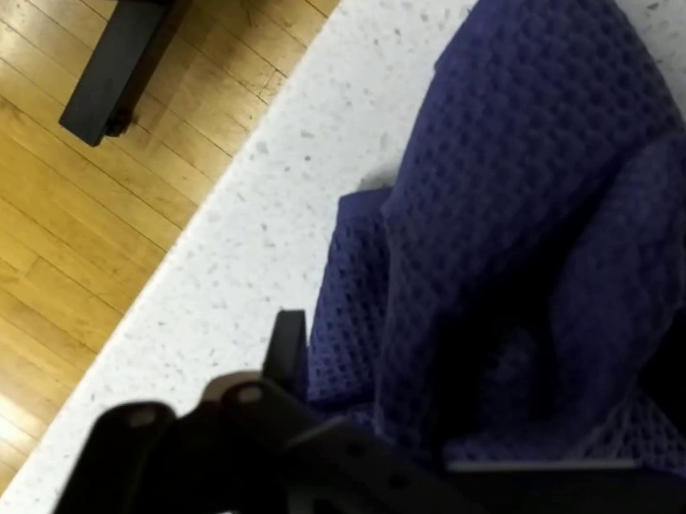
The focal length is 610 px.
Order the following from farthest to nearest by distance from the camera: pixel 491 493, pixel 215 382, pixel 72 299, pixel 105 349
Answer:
pixel 72 299 → pixel 105 349 → pixel 215 382 → pixel 491 493

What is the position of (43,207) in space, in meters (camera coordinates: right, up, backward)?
(-0.570, 0.095, -1.187)

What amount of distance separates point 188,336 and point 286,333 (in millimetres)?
97

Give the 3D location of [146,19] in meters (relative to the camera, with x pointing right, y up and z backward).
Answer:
(-0.312, 0.376, -0.988)

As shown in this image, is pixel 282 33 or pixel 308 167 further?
pixel 282 33

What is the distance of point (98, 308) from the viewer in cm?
124.3

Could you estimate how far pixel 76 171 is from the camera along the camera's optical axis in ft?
3.774

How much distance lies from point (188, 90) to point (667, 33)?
984 millimetres

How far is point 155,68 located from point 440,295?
1041 mm

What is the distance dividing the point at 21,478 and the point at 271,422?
21.0 centimetres

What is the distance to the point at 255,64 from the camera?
103.1cm

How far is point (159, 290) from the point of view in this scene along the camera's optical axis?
0.222 metres

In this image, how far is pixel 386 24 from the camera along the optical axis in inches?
7.22

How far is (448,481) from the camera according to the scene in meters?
0.095

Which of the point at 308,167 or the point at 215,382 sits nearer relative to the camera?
the point at 215,382

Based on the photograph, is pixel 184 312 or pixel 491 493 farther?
pixel 184 312

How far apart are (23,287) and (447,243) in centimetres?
130.4

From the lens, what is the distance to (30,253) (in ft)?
4.019

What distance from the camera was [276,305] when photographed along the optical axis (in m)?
0.218

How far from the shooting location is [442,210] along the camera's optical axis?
0.459 feet

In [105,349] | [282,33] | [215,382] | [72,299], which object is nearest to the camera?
[215,382]

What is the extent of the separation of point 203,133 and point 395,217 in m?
0.995

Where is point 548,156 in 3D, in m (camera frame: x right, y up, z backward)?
(0.045, 0.022, -0.134)
